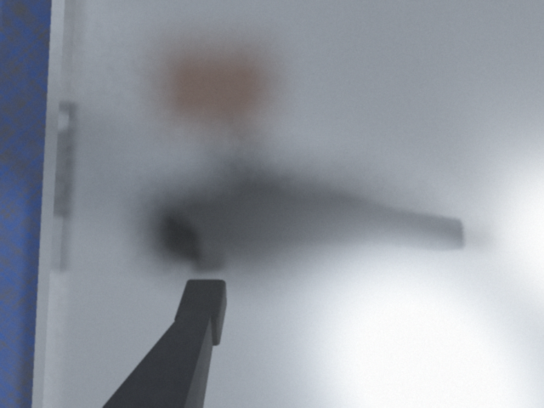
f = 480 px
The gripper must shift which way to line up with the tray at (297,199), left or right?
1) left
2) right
1)

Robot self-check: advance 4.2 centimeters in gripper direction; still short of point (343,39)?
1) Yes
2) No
2)

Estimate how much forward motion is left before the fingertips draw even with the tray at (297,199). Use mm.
17 millimeters

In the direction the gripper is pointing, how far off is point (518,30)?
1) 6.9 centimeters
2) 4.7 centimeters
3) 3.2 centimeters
3)

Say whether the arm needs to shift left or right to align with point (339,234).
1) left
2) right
1)

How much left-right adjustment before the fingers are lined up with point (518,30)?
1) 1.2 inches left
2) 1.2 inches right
2)

